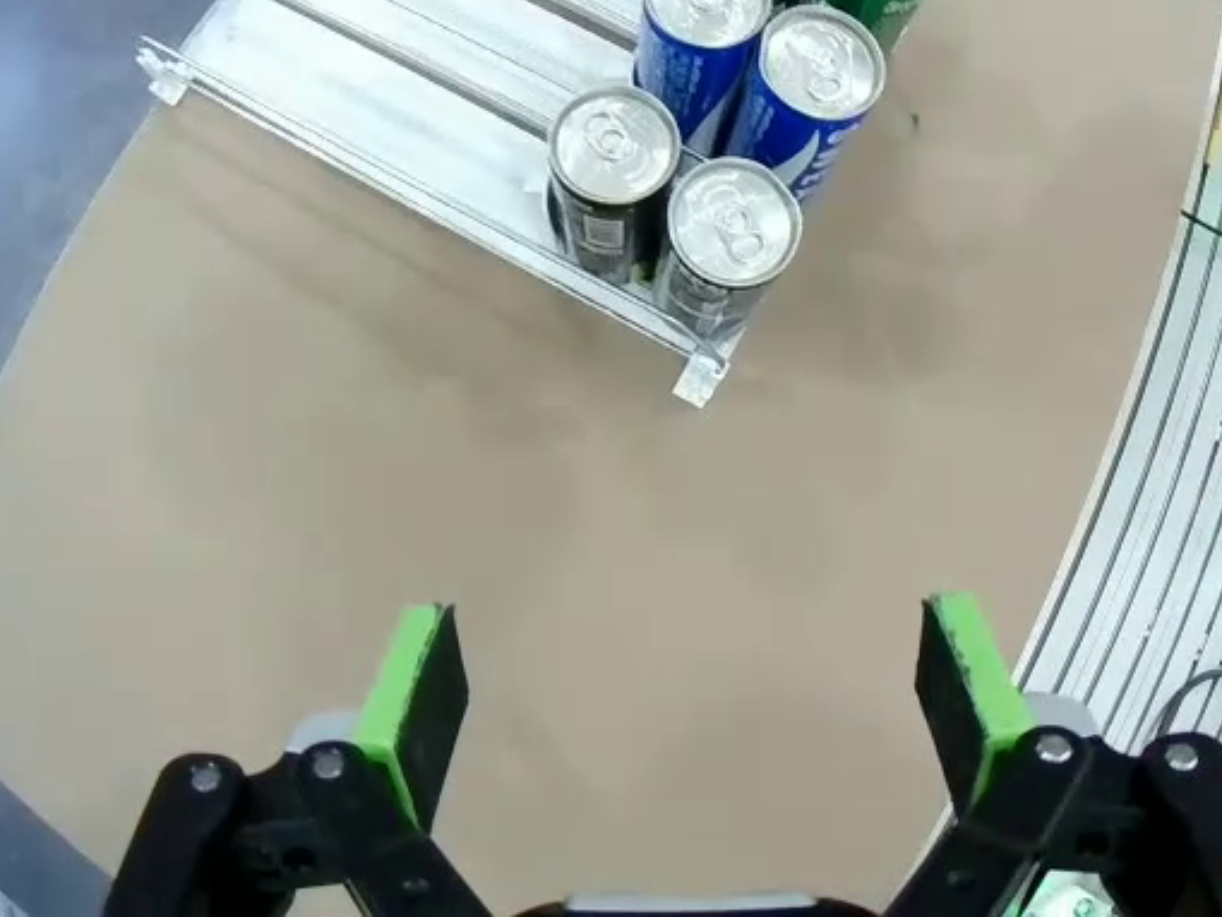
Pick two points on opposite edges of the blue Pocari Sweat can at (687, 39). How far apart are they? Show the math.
Real span ≈ 4.6 cm
Edge pixels: (641, 22), (747, 63)
Span in the image = √((747 − 641)² + (63 − 22)²) = 114 px
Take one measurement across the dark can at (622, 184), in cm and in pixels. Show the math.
Real span ≈ 4.5 cm
Edge pixels: (550, 184), (666, 184)
Span in the image = 666 − 550 = 116 px
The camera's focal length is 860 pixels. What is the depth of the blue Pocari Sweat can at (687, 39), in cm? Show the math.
Depth = focal length × real span / span in the image = 860 × 4.6 / 114 = 34.7 cm
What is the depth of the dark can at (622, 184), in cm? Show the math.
Depth = focal length × real span / span in the image = 860 × 4.5 / 116 = 33.4 cm
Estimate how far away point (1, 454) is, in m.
0.391
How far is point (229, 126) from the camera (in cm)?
44.4
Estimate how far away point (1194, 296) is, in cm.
64.4
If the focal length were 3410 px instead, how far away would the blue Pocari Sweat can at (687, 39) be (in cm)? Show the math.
Depth = focal length × real span / span in the image = 3410 × 4.6 / 114 = 137.6 cm
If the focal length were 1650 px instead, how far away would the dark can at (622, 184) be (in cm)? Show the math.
Depth = focal length × real span / span in the image = 1650 × 4.5 / 116 = 64.0 cm
